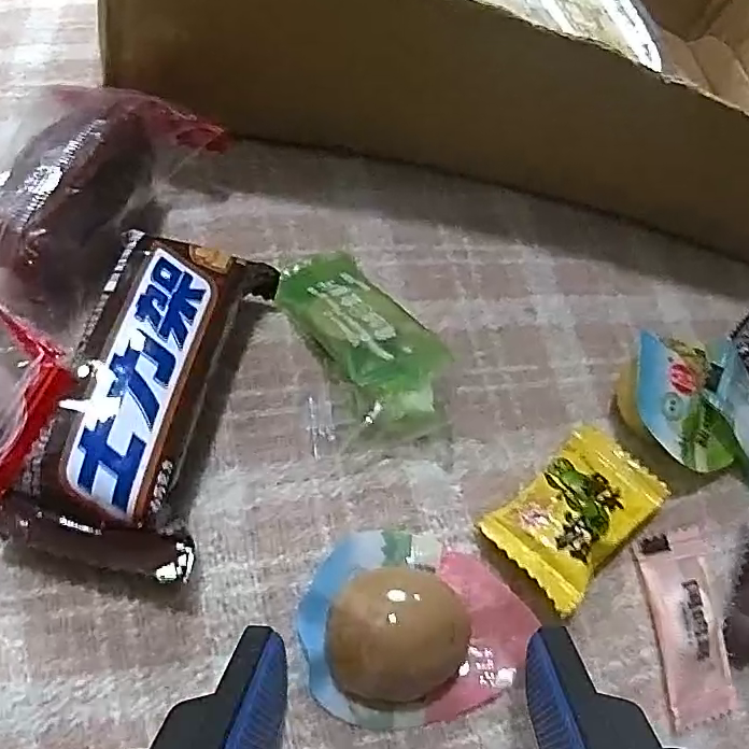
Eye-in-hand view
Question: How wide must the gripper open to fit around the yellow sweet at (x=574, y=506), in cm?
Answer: 2.6 cm.

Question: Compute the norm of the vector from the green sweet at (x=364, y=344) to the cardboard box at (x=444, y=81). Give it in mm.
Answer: 72 mm.

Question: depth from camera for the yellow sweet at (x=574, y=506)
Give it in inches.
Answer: 5.7 in.

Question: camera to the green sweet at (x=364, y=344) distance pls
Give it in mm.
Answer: 145 mm.

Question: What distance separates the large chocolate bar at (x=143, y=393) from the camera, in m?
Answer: 0.116 m.

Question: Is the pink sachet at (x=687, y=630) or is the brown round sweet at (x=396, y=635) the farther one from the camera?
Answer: The pink sachet.

